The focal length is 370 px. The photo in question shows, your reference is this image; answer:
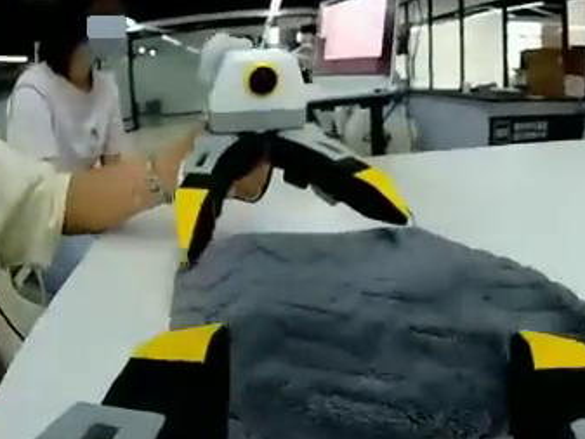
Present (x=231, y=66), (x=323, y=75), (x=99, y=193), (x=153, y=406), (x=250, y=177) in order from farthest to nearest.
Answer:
(x=323, y=75) > (x=99, y=193) > (x=250, y=177) > (x=231, y=66) > (x=153, y=406)

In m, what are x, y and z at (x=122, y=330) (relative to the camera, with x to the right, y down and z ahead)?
(-0.132, 0.087, 0.253)

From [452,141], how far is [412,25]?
4108mm

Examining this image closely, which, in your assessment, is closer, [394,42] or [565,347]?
[565,347]

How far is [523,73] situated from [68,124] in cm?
350.2

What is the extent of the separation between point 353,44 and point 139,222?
0.65 meters

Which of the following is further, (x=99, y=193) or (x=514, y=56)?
(x=514, y=56)

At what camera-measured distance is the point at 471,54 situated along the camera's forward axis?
407.7 cm

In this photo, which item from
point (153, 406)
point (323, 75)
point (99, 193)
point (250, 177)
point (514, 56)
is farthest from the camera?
point (514, 56)

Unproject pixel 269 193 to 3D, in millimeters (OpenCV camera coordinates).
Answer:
(-33, -37, 538)

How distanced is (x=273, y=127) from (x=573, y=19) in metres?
3.74

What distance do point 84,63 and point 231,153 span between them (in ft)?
2.53

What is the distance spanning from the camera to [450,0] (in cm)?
418.4

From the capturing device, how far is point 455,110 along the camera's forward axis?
7.013 feet

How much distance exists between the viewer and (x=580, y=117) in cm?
188.5

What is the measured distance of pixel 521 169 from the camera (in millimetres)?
551

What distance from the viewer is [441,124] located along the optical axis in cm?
232.1

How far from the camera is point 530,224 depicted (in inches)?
13.74

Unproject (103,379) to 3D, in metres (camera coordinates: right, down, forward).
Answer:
(-0.128, 0.107, 0.203)

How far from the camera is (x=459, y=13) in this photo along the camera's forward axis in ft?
13.38

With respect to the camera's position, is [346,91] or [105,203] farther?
[346,91]

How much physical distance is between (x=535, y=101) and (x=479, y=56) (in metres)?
2.65

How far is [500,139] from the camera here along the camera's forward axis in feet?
6.28
